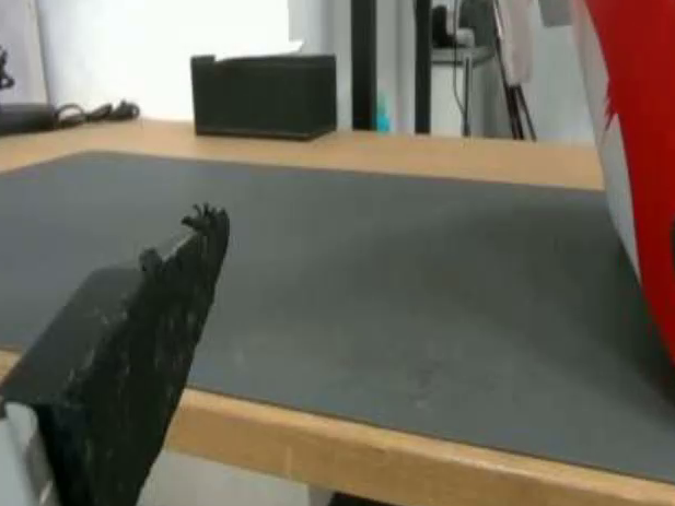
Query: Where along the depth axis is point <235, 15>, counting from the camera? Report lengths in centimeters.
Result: Close to 96.9 centimeters.
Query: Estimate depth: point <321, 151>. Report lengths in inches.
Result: The camera is 30.5 inches from point <321, 151>.
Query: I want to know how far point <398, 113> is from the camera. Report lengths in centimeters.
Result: That's 144.1 centimeters.
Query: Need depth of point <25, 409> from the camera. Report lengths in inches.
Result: I'd say 3.0 inches.
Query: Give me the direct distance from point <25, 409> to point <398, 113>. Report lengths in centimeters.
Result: Straight line: 141.4 centimeters.
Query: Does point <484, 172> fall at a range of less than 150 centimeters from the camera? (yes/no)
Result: yes
